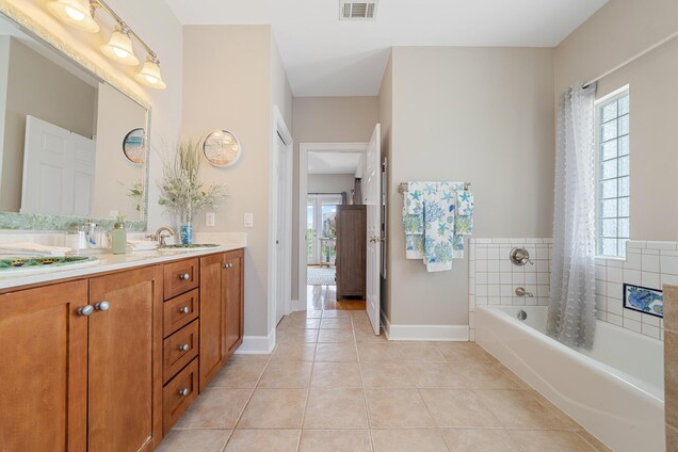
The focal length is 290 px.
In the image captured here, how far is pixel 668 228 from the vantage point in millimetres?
1675

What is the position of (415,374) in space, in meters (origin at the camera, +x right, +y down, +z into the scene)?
(0.51, 1.00, 1.93)

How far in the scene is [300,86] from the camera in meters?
3.33

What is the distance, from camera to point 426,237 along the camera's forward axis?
2.39 m

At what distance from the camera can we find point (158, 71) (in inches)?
72.7

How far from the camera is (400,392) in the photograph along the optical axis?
1714 millimetres

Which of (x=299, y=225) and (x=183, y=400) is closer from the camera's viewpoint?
(x=183, y=400)

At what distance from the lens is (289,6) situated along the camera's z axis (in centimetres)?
215

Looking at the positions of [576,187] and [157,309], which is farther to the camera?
[576,187]

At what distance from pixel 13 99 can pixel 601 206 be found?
136 inches

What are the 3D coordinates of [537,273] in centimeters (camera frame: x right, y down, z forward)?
(174, 41, 252)

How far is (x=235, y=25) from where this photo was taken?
2.34 metres

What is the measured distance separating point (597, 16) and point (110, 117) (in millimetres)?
3384

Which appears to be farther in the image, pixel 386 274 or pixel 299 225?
pixel 299 225

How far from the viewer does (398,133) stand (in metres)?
2.55

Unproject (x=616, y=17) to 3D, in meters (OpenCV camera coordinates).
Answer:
(1.93, -1.45, 2.00)

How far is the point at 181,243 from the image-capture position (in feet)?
6.99

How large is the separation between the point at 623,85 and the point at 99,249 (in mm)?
3364

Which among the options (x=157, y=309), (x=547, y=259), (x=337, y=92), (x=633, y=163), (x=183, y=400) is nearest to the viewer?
(x=157, y=309)

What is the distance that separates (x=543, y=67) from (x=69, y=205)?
3556 millimetres

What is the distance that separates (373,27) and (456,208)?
1.64 metres

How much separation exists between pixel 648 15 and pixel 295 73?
271 centimetres

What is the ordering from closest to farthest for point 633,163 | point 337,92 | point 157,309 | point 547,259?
point 157,309 → point 633,163 → point 547,259 → point 337,92
